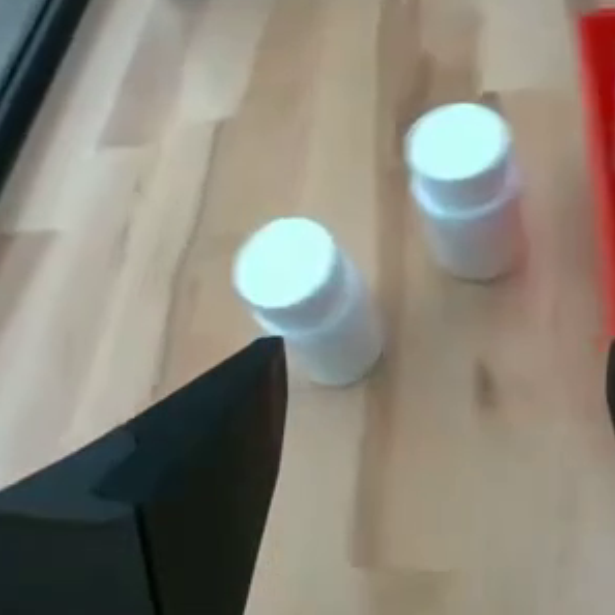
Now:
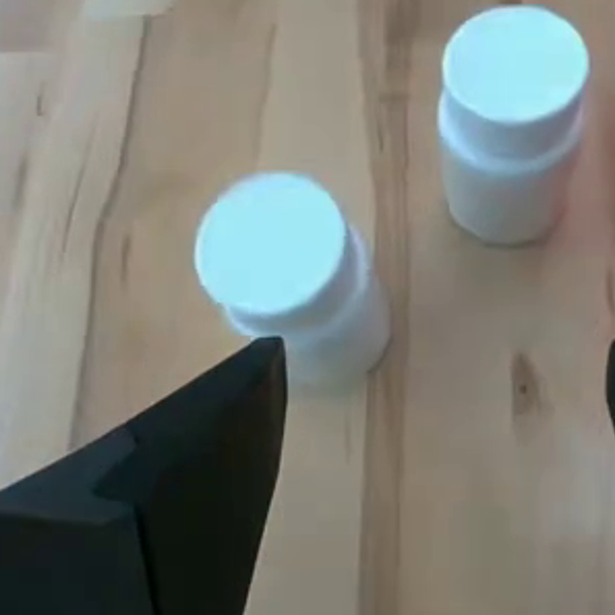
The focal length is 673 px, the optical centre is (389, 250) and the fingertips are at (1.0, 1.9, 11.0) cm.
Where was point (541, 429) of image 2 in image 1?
[500, 419]
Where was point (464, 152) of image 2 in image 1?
[429, 206]
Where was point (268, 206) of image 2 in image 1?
[285, 237]
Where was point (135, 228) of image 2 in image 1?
[202, 275]
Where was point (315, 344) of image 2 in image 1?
[316, 340]
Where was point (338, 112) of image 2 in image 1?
[355, 184]
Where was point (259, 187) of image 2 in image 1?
[281, 225]
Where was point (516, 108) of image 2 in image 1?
[458, 169]
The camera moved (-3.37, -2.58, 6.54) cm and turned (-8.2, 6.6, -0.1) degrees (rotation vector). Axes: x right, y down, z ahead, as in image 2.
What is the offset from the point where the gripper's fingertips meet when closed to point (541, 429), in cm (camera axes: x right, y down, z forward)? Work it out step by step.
Match in image 1: (500, 419)
Lens distortion: small
Corrected for the turn = (500, 419) rotated by (8.2, -6.6, 0.1) degrees = (419, 318)
Parallax in x = 419 − 541 = -122 px
Pixels from centre = 419 − 389 = 30 px
Depth = (focal length × move right − pixels from centre × move ahead) / parallax = (673 × (-3.37) − 30 × 6.54) / (-122) = (-2268.01 − 196.2) / (-122) = -2464.21 / (-122) = 20.2 cm
Right of the camera = (x − centre x) × depth / focal length = (541 − 389) × 20.2 / 673 = 4.6 cm
Down from the camera = (y − centre y) × depth / focal length = (429 − 250) × 20.2 / 673 = 5.4 cm
From the fingertips = (right, down, depth) − fingertips = (4.6, 5.4, 20.2) − (1.0, 1.9, 11.0) = (3.6, 3.5, 9.2) cm
Between the fingers? no
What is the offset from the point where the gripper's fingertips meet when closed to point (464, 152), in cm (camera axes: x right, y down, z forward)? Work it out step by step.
Match in image 1: (429, 206)
Lens distortion: small
Corrected for the turn = (429, 206) rotated by (8.2, -6.6, 0.1) degrees = (351, 108)
Parallax in x = 351 − 464 = -113 px
Pixels from centre = 351 − 389 = -38 px
Depth = (focal length × move right − pixels from centre × move ahead) / parallax = (673 × (-3.37) − (-38) × 6.54) / (-113) = (-2268.01 − (-248.52)) / (-113) = -2019.49 / (-113) = 17.9 cm
Right of the camera = (x − centre x) × depth / focal length = (464 − 389) × 17.9 / 673 = 2.0 cm
Down from the camera = (y − centre y) × depth / focal length = (152 − 250) × 17.9 / 673 = -2.6 cm
From the fingertips = (right, down, depth) − fingertips = (2.0, -2.6, 17.9) − (1.0, 1.9, 11.0) = (1.0, -4.5, 6.9) cm
Between the fingers? no
